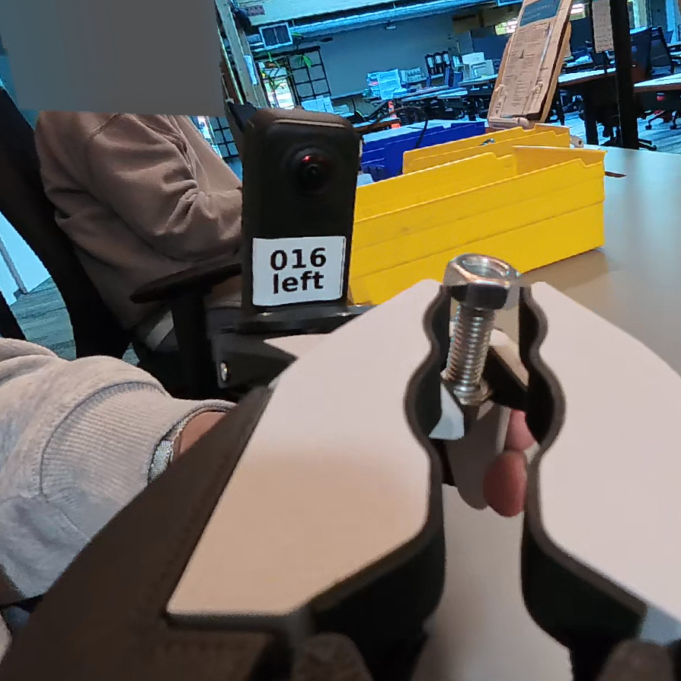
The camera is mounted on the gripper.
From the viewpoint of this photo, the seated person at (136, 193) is 45 in away.
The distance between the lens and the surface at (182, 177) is 46 in.
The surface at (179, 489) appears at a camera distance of 3 in.
